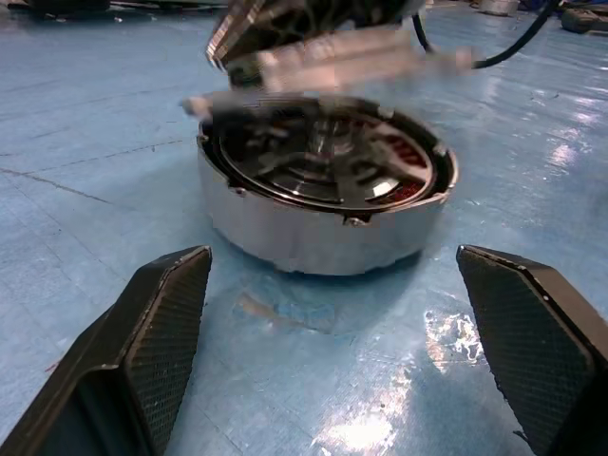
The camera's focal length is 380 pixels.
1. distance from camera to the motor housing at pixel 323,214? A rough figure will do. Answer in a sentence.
The depth of the motor housing at pixel 323,214 is 102 millimeters.
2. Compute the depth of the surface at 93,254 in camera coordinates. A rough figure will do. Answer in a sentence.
The range from the camera to the surface at 93,254 is 129 millimeters.
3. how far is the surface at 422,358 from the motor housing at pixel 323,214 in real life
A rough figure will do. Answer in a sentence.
The real-world distance between the motor housing at pixel 323,214 and the surface at 422,358 is approximately 50 millimeters.
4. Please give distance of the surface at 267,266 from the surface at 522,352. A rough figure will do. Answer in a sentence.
The 3D distance between the surface at 267,266 and the surface at 522,352 comes to 80 millimeters.
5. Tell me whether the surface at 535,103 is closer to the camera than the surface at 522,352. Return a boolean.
False
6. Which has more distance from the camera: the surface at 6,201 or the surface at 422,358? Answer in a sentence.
Between the surface at 422,358 and the surface at 6,201, the object deeper in the scene is the surface at 6,201.
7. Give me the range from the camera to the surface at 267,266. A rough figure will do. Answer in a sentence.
In this image, the depth of the surface at 267,266 is roughly 130 millimeters.
